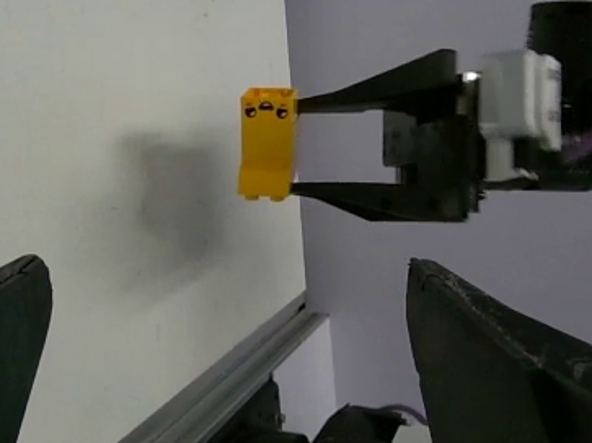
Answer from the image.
Query: How far the fingers are from the yellow-orange lego? Roughly is fine.
Result: Roughly 0.25 m
